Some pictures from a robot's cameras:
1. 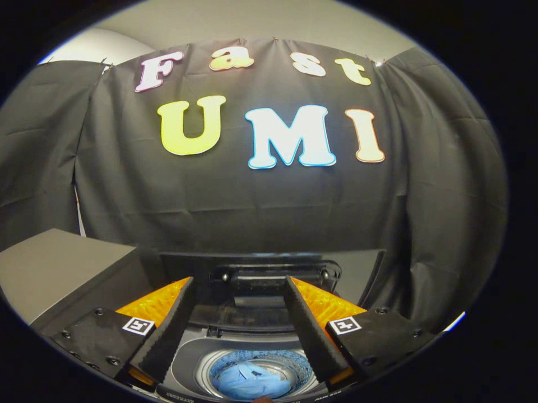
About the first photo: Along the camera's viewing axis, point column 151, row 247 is 0.712 m out.
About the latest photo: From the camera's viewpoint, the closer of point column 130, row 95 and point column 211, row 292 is point column 211, row 292.
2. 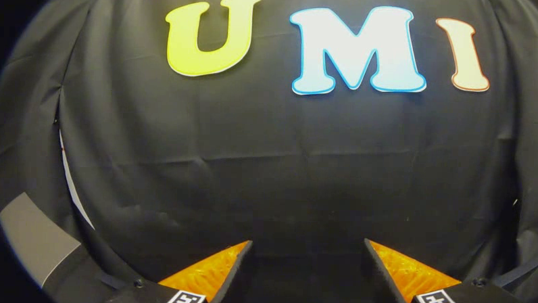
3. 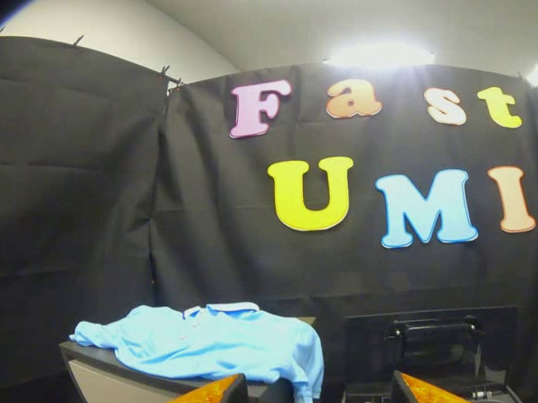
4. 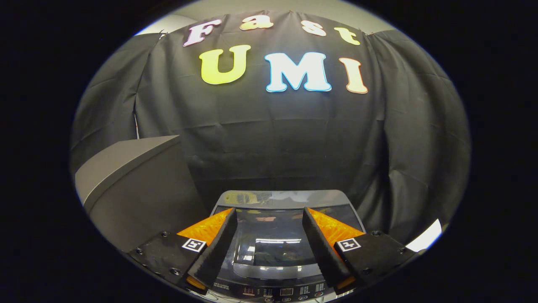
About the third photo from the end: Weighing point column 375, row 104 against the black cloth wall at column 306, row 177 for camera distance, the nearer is point column 375, row 104.
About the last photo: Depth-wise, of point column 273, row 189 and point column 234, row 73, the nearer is point column 234, row 73.
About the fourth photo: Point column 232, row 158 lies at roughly 0.801 m from the camera.
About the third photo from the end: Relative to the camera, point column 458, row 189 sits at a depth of 0.479 m.
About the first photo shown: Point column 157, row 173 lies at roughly 0.690 m from the camera.
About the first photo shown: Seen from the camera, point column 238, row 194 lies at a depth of 0.734 m.
